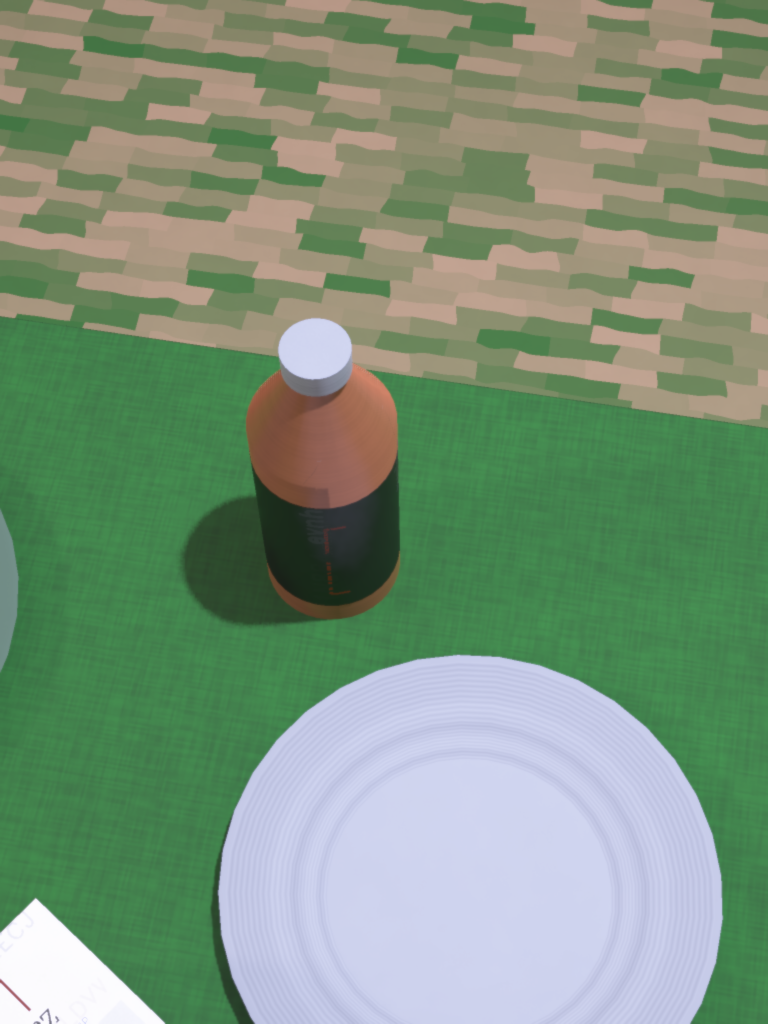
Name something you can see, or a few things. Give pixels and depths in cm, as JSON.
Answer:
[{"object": "plate", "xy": [469, 859], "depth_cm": 84.0}]

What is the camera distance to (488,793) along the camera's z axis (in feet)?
2.806

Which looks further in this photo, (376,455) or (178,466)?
(178,466)

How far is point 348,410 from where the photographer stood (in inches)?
30.53

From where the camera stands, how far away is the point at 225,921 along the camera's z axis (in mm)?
816

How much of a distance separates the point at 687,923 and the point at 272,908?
18.4 cm

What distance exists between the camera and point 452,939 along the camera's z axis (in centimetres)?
82.2

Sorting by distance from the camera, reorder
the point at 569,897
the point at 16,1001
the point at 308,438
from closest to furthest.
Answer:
the point at 16,1001 < the point at 308,438 < the point at 569,897

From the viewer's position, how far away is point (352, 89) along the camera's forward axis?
2284mm

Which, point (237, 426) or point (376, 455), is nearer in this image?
point (376, 455)

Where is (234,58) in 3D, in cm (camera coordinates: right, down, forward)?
(-18.7, -56.8, 231.2)

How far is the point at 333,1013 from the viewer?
0.801 m

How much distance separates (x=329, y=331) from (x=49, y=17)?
68.20 inches

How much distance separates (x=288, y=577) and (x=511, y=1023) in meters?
0.229

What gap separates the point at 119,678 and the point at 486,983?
228 millimetres

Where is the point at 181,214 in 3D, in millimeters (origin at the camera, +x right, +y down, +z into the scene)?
(-241, -353, 2195)

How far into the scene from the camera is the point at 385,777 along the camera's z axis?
85.9 centimetres

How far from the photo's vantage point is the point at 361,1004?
80.7cm
